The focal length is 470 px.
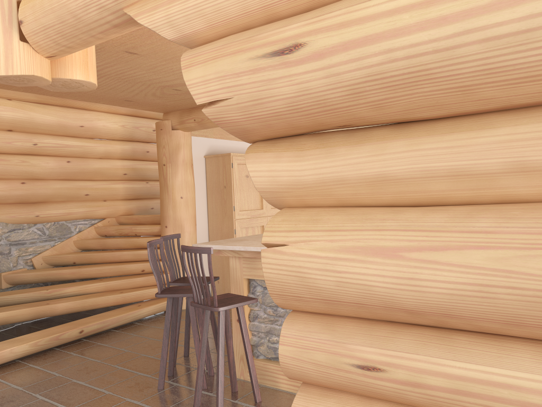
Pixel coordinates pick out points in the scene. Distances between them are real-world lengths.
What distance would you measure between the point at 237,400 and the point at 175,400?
0.53m

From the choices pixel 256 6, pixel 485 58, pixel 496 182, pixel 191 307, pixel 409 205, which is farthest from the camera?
pixel 191 307

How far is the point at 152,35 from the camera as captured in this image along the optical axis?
3838 mm

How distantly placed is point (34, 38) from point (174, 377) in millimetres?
3131

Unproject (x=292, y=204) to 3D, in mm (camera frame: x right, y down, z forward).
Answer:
(97, 6, 2115)

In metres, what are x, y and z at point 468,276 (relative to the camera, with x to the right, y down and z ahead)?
(0.63, 0.23, 1.50)

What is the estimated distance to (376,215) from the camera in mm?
1775

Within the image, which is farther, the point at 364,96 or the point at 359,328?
the point at 359,328

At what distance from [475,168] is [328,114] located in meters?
0.59

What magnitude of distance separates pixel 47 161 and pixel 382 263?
21.4ft

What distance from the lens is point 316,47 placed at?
1768mm

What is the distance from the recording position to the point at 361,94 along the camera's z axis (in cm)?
173

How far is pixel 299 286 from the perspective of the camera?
1906mm

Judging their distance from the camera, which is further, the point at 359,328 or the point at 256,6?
the point at 256,6

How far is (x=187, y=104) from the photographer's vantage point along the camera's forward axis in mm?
6714

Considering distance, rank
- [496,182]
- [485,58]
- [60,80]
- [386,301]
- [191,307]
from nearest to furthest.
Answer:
[485,58] → [496,182] → [386,301] → [60,80] → [191,307]

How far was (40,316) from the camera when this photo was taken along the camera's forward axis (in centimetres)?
577

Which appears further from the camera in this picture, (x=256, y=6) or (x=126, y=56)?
(x=126, y=56)

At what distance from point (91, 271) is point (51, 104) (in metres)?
2.62

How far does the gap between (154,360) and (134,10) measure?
144 inches

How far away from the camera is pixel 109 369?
4750mm

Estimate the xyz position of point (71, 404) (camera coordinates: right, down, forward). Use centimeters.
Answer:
(-168, 169, 396)

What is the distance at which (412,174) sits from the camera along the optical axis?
5.64 feet
